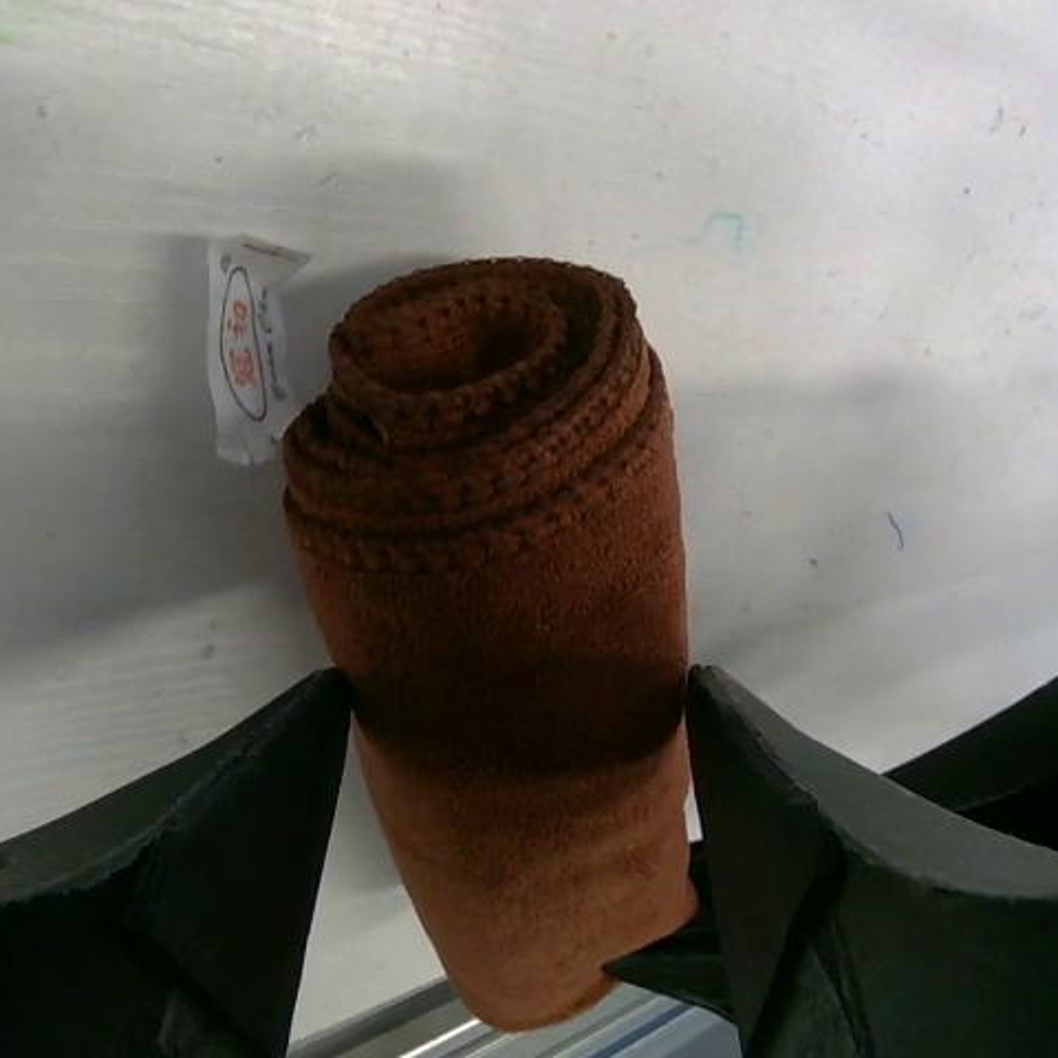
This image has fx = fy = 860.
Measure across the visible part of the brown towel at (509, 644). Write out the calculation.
Actual size ≈ 5.8 cm
Endpoints: (335, 660), (687, 628)
Apparent size = √((687 − 335)² + (660 − 628)²) = 353 px
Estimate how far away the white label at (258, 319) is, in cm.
15.2
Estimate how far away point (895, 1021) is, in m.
0.062
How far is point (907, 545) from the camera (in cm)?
31.8
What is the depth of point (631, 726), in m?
0.145
